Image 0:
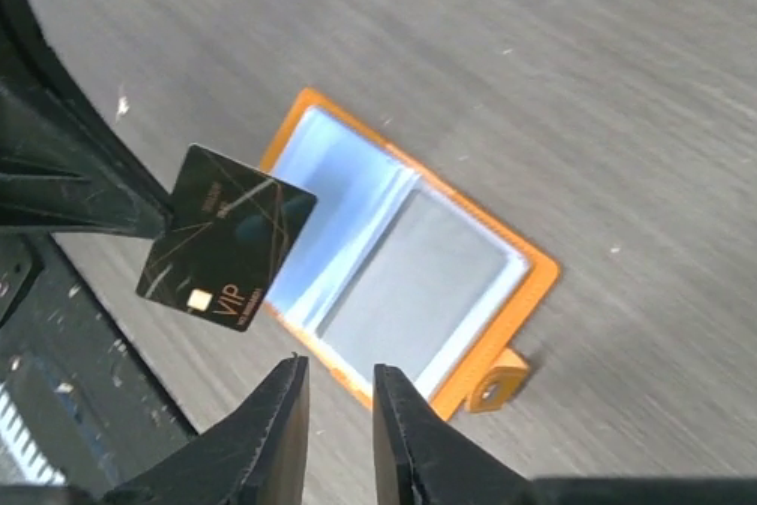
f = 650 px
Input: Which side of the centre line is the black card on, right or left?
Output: left
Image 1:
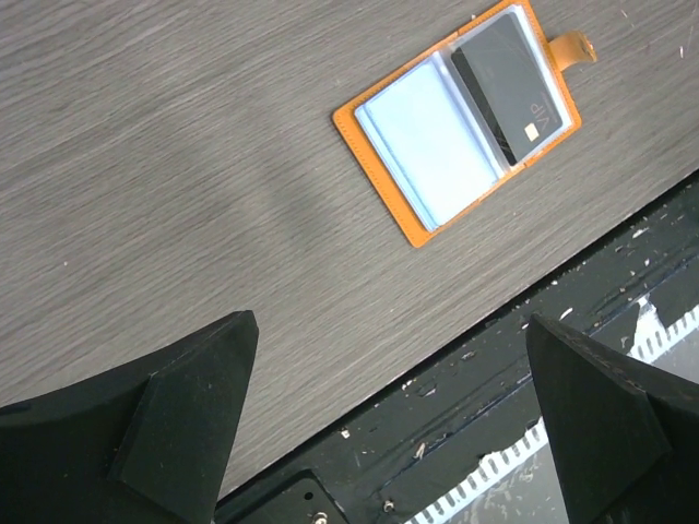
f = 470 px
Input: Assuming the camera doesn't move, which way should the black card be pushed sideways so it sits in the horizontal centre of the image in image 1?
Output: left
